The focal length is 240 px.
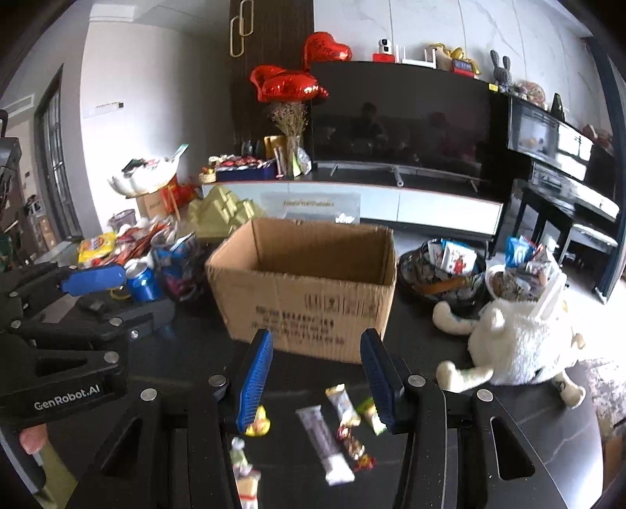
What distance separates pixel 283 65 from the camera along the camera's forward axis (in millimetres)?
1204

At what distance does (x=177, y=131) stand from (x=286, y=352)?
9.738 feet

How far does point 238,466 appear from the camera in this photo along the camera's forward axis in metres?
0.198

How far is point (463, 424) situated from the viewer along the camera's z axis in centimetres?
6.0

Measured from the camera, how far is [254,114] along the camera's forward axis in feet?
4.847

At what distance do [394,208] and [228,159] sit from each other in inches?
45.66

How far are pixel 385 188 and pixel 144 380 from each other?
1329 millimetres

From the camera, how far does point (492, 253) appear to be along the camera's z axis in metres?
1.273

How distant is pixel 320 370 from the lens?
32.8 centimetres

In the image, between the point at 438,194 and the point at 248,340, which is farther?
the point at 438,194

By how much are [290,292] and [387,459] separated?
0.238m

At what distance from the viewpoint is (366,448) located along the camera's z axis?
228 millimetres

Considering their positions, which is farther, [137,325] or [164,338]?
[164,338]

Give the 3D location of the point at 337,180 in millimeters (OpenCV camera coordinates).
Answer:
(119, -516, 1335)

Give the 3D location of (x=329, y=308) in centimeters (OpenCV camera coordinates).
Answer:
(1.5, 4.5, 27.4)

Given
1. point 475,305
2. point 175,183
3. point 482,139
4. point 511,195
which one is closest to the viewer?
point 475,305

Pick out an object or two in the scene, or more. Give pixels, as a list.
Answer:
- fluffy white plush toy (520,345)

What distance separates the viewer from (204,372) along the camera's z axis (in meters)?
0.319
